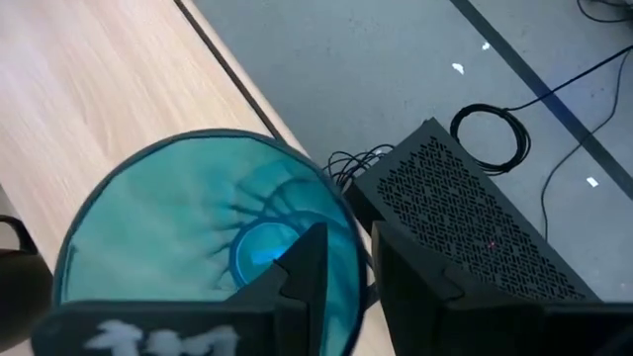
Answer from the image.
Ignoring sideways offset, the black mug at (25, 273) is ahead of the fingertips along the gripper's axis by 17.1 cm.
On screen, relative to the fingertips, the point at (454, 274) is lower.
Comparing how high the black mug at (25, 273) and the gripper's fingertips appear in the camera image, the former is lower.
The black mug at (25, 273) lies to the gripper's left.
